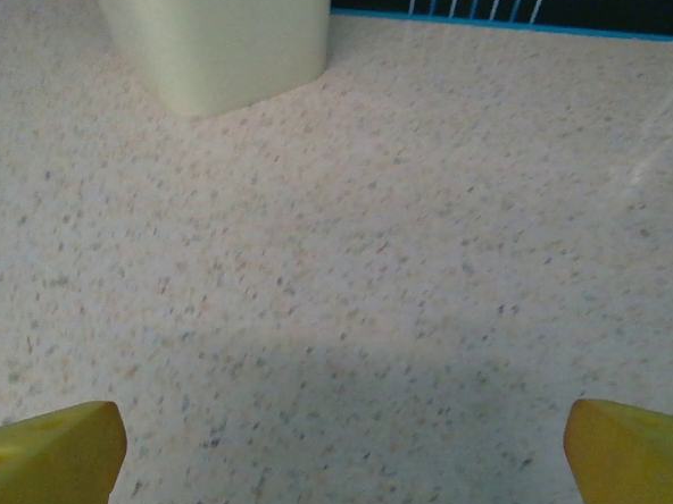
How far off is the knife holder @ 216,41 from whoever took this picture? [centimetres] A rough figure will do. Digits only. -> 24
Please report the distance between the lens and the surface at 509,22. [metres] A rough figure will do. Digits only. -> 0.40
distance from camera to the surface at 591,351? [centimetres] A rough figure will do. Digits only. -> 19
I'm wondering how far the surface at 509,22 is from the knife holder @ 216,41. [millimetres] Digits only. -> 288
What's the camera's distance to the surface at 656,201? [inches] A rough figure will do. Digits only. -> 10
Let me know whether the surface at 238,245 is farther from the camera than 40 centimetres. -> No
